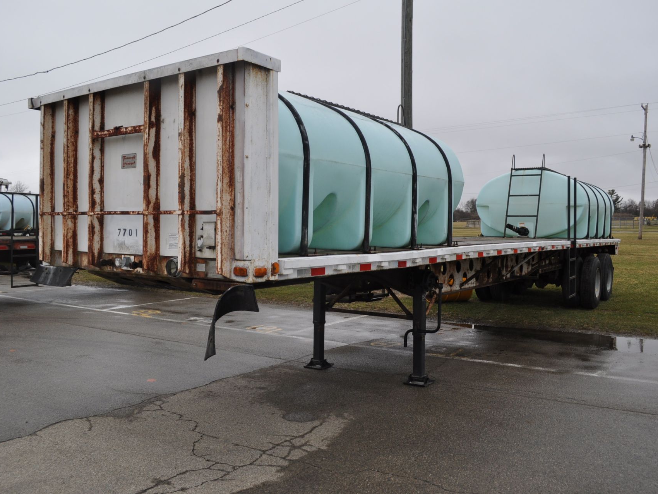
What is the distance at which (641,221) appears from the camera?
48.0 metres

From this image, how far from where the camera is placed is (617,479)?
4.20m

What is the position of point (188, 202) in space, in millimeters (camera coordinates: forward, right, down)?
(4491, -1066, -334)

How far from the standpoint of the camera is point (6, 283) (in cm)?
1806

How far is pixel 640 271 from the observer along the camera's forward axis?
2023 cm

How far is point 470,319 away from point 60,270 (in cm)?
812

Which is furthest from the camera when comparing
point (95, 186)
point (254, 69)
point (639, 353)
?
point (639, 353)

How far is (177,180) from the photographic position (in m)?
4.61

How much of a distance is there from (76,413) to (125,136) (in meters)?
2.62

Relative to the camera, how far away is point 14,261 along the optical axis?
1367 centimetres

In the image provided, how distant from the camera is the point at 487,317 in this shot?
38.8 feet

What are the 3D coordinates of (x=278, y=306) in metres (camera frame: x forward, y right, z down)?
(13.15, -1.11, 1.31)

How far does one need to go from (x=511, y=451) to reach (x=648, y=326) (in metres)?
7.19

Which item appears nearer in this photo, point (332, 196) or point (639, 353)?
point (332, 196)

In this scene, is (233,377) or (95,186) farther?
(233,377)

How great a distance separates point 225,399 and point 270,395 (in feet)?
1.55

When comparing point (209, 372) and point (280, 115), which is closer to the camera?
point (280, 115)

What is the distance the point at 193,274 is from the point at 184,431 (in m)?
1.53

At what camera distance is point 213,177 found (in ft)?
14.3

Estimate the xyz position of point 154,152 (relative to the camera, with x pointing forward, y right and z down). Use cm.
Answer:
(478, -141, -76)

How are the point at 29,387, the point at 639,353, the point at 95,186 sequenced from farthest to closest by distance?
the point at 639,353 > the point at 29,387 > the point at 95,186

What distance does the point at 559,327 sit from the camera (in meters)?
10.7

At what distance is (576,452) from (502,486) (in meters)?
1.00
